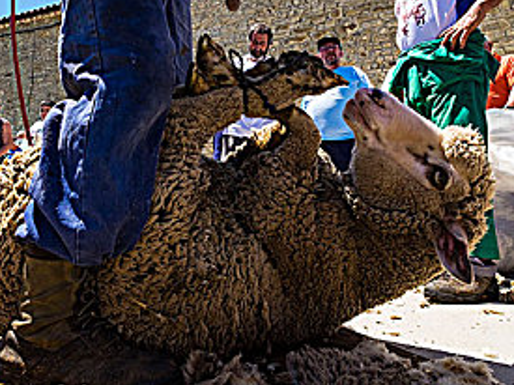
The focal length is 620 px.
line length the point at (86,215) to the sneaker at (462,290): 1.64 metres
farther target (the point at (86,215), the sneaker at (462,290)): The sneaker at (462,290)
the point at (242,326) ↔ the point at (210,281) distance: 0.15 metres
